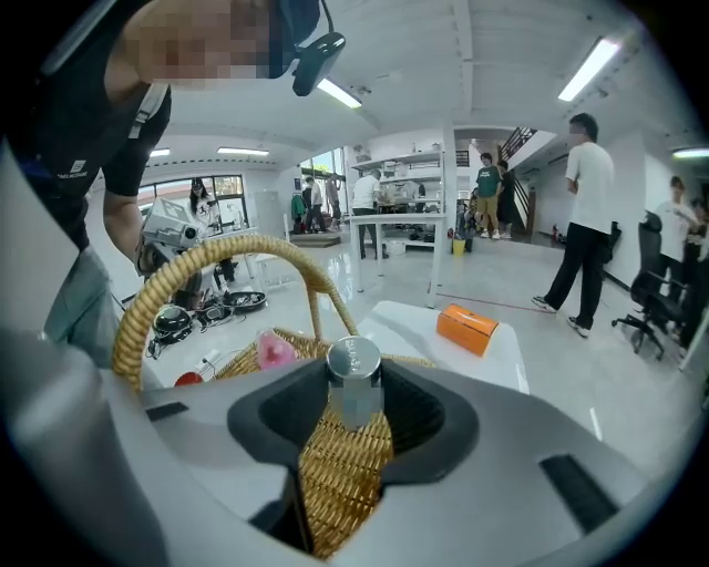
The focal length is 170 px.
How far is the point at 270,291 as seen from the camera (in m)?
1.938

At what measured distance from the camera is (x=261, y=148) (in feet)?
10.909

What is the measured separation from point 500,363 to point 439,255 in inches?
38.52

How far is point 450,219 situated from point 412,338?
3345mm

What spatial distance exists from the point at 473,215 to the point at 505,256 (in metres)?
1.553

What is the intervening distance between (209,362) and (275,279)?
1381 millimetres

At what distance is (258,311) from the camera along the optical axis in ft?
4.999

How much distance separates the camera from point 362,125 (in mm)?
2856

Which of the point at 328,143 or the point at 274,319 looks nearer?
the point at 274,319

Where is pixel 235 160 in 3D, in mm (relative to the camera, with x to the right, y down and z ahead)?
(-3419, -3387, 3471)

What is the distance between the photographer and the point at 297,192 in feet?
18.536

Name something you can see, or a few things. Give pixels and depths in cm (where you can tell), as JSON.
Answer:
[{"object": "hoop handle", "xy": [175, 271]}, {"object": "orange box", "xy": [465, 329], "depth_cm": 38.6}]

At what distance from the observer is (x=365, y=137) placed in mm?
3250

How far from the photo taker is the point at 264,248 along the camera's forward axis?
8.2 cm

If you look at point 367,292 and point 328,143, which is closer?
point 367,292

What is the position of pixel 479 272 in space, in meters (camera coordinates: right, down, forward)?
(1.652, -0.090, 1.945)

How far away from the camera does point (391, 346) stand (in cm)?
45.1

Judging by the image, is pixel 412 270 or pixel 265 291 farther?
pixel 412 270
